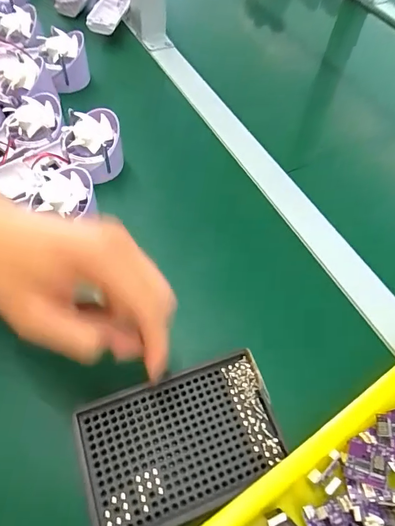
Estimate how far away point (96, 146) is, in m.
0.366
